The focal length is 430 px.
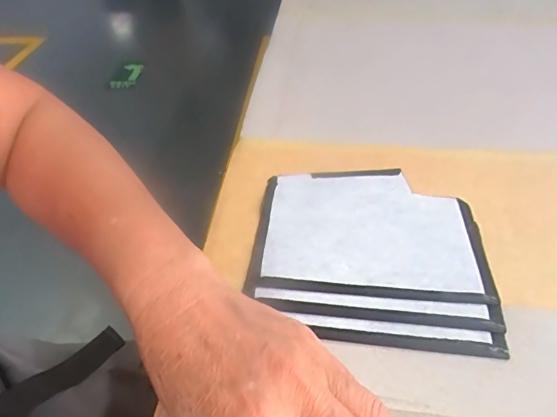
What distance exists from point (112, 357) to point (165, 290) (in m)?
0.24

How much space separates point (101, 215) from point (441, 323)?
0.22 metres

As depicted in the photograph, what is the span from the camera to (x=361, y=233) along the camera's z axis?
0.34 m

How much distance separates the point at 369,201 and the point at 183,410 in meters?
0.23

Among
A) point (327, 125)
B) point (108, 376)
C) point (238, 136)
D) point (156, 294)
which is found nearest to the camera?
point (156, 294)

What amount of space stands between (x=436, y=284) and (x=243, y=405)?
17.6 cm

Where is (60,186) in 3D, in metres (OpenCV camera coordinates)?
(-0.140, -0.014, 0.275)

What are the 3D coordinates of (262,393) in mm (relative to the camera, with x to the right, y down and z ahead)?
(-7, 78, 181)

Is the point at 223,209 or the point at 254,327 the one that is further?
the point at 223,209

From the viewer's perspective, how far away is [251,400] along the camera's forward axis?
18.0 cm

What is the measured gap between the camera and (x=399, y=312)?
0.28 m

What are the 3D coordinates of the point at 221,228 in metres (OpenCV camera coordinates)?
(-0.046, 0.016, 0.342)

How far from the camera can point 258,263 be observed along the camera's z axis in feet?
1.05

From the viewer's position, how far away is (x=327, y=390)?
19.3 cm

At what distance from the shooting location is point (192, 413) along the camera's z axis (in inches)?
7.47

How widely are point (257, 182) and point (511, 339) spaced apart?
0.765 ft

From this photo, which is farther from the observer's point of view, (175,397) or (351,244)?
(351,244)

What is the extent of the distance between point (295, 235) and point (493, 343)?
0.15 m

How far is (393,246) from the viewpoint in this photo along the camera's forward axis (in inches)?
12.99

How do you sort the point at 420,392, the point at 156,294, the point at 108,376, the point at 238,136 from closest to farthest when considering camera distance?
1. the point at 156,294
2. the point at 420,392
3. the point at 108,376
4. the point at 238,136

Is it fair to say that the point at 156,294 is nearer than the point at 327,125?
Yes

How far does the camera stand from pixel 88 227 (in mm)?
254

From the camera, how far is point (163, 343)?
204 mm
